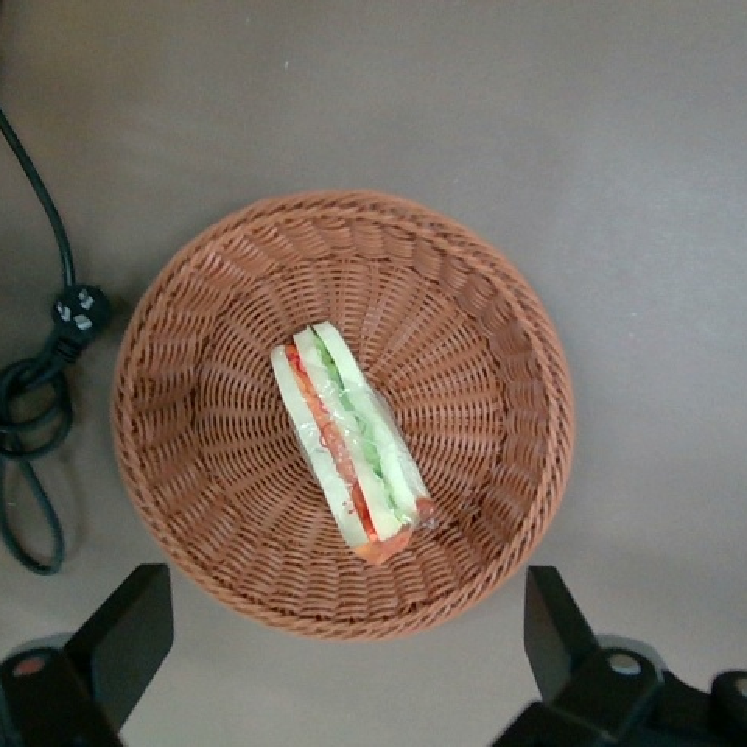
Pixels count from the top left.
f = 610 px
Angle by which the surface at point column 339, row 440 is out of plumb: 49 degrees
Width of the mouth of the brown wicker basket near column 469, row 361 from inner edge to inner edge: 273 millimetres
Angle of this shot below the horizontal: 79 degrees
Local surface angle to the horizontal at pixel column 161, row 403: 62 degrees
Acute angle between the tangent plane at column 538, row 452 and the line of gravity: 22 degrees
